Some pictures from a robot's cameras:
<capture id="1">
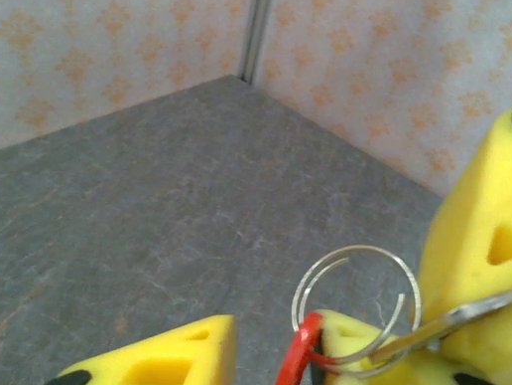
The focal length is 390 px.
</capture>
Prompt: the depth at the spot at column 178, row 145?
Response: 66.7 cm

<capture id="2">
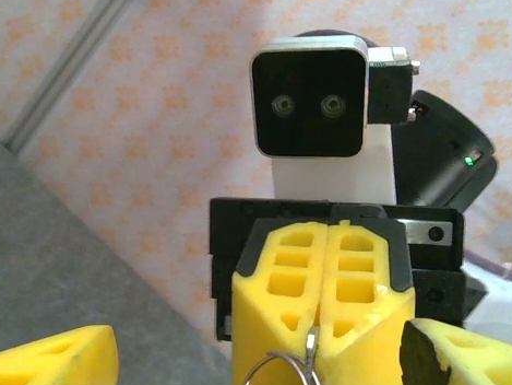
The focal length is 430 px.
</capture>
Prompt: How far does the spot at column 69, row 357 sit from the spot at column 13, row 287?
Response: 57.3 cm

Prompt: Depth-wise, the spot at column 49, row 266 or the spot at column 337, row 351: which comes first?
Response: the spot at column 337, row 351

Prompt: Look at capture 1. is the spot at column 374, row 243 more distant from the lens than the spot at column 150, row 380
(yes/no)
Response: yes

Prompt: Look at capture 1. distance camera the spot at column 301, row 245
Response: 55.4 cm

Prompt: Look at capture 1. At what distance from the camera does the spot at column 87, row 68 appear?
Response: 62.7 cm

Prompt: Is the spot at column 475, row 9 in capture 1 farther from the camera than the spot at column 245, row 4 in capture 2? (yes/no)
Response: no

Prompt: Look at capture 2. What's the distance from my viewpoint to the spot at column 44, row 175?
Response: 87.1 cm

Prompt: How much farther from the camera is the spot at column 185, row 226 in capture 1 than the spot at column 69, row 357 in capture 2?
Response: 46.1 cm

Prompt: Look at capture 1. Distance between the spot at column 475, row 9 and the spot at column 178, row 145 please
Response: 53.5 cm

